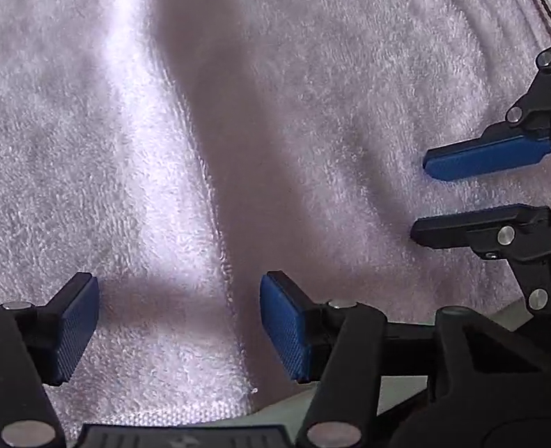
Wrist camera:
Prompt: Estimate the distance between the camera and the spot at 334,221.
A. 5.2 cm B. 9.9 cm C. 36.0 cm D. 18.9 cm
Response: D

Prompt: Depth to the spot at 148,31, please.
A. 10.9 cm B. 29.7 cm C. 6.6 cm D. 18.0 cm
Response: D

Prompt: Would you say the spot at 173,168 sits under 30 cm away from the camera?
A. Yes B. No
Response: A

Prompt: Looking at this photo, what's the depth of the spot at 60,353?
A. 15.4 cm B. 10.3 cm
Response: B

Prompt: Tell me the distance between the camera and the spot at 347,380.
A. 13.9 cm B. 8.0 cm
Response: B

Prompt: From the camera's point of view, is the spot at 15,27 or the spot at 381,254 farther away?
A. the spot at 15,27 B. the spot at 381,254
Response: B

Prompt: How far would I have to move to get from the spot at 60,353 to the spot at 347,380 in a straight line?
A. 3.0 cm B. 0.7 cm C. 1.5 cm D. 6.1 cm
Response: D

